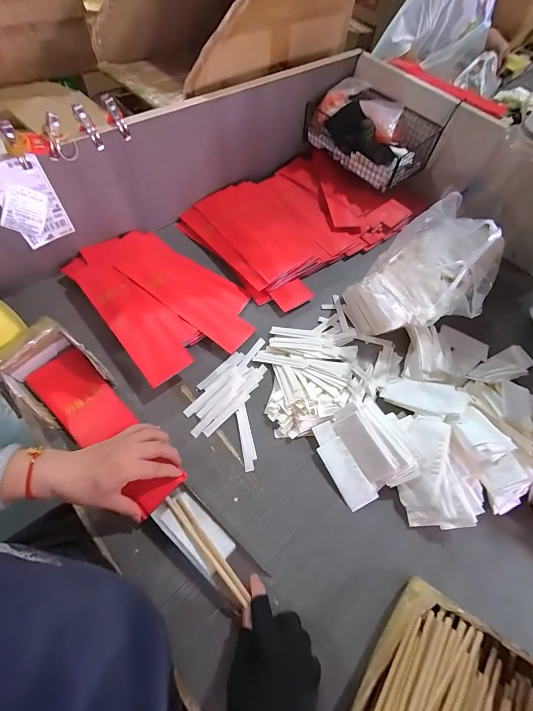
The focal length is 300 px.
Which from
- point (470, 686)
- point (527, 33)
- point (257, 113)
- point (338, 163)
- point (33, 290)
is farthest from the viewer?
point (527, 33)

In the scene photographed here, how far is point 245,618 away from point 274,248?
0.568 meters

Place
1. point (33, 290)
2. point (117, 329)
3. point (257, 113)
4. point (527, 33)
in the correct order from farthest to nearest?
point (527, 33) → point (257, 113) → point (33, 290) → point (117, 329)

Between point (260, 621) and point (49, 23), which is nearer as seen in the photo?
point (260, 621)

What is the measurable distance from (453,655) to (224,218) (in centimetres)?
75.5

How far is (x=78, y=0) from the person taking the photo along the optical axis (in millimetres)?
781

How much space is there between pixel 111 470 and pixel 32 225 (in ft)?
1.360

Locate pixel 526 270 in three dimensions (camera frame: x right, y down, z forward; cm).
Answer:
(57.6, -18.9, 66.1)

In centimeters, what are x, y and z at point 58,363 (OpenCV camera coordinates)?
(-33.3, 1.3, 47.7)

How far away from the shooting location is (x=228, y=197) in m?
0.679

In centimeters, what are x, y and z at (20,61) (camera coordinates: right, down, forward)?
(-67.8, -81.0, 82.3)

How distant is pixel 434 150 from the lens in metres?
0.664

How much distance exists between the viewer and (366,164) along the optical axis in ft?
2.164

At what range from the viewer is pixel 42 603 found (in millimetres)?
205

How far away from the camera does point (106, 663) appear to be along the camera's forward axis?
0.203 meters

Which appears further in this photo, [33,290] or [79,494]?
[33,290]

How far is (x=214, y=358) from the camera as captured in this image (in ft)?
1.703

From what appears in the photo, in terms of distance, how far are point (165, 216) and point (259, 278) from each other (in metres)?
0.270

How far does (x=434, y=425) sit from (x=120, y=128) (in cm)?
66.6

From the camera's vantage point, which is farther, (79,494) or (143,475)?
(143,475)

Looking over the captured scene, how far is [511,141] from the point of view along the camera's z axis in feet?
1.732

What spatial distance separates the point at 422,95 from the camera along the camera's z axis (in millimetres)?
639

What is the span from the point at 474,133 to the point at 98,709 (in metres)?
0.981
